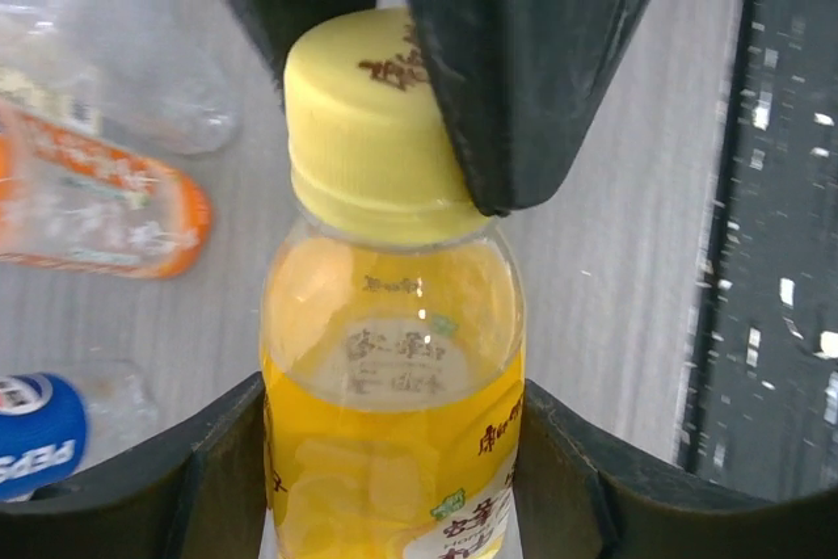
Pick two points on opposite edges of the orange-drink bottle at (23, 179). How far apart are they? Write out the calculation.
Physical size ≈ 6.2 cm
Endpoints: (14, 262), (31, 116)
Size in the image = sqrt((31 - 14)^2 + (262 - 116)^2) = 147 px
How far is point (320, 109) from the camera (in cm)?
6.3
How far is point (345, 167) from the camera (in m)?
0.066
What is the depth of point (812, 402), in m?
0.284
